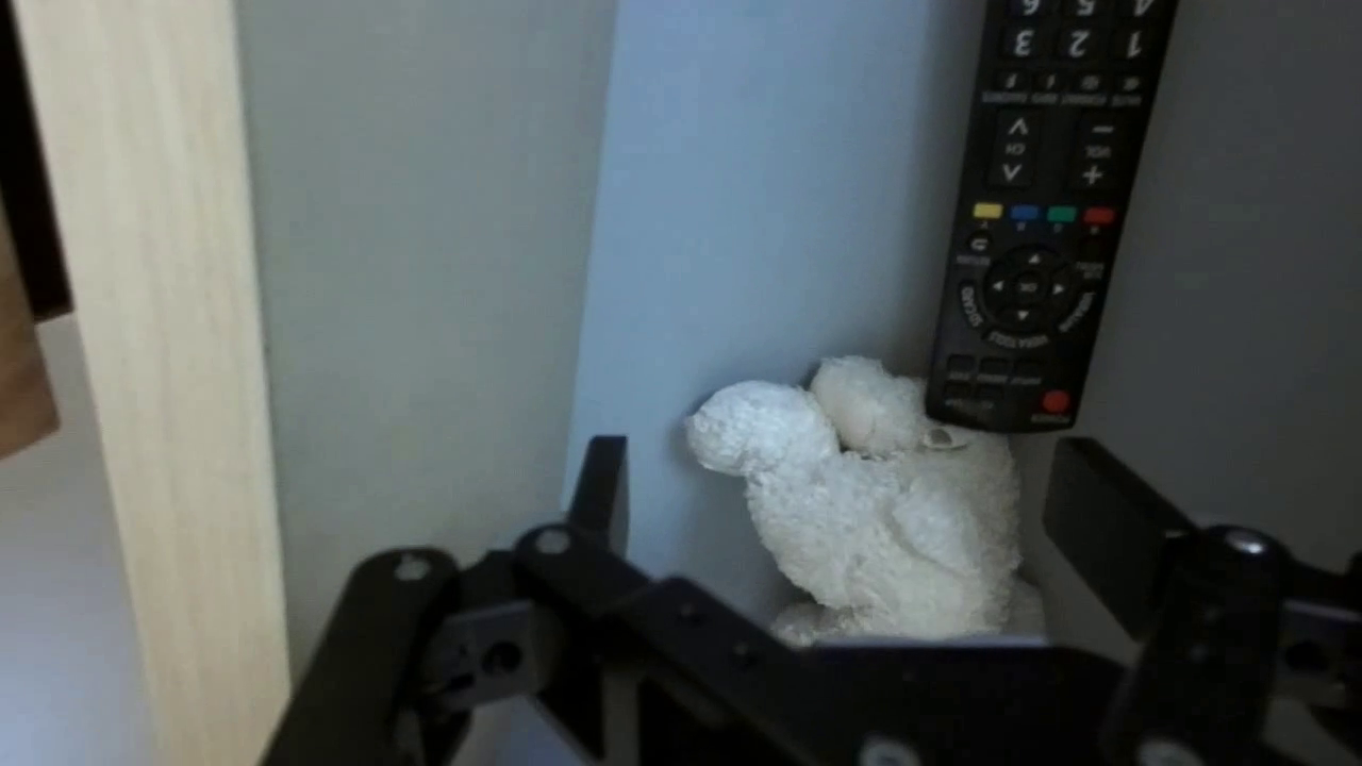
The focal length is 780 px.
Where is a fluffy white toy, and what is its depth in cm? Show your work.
Location: (886, 517)
Edges: (756, 525), (1017, 481)
Apparent size = √((1017 - 756)² + (525 - 481)²) = 265 px
Real size ≈ 8.7 cm
Distance from the camera = focal length · real size / apparent size = 780 · 8.7 / 265 = 25.6 cm
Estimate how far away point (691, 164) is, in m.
0.27
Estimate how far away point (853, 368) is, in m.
0.27
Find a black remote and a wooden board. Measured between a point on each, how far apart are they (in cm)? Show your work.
Black remote: pixel (1070, 60), depth ≈ 21.1 cm
Wooden board: pixel (134, 56), depth ≈ 9.2 cm
Difference across the image ≈ 17.6 cm
Depth difference = 21.1 - 9.2 = 11.9 cm
Distance = √(difference across the image² + depth difference²) = √(17.6² + 11.9²) = 21.2 cm
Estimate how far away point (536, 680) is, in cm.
11.6
